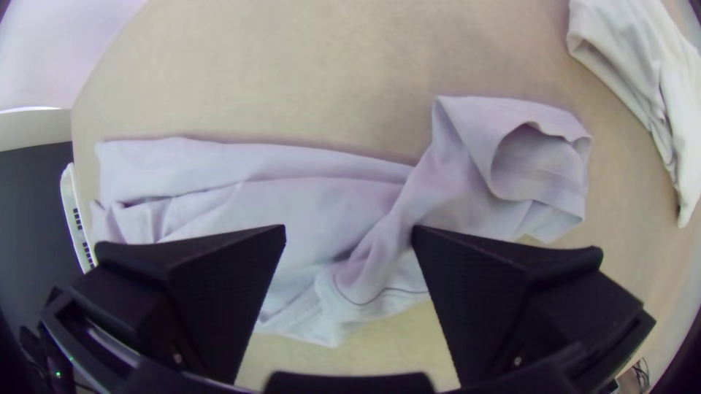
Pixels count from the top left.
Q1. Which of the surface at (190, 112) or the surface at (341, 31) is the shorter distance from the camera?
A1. the surface at (341, 31)

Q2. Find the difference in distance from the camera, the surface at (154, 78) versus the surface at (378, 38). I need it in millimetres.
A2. about 49 millimetres

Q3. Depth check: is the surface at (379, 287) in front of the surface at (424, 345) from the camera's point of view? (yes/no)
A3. yes

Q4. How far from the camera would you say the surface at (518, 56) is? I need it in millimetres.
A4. about 124 millimetres

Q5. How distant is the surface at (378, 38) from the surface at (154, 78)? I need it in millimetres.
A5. about 230 millimetres

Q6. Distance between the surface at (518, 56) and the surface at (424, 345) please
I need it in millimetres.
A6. about 230 millimetres

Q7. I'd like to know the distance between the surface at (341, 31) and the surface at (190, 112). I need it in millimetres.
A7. about 144 millimetres

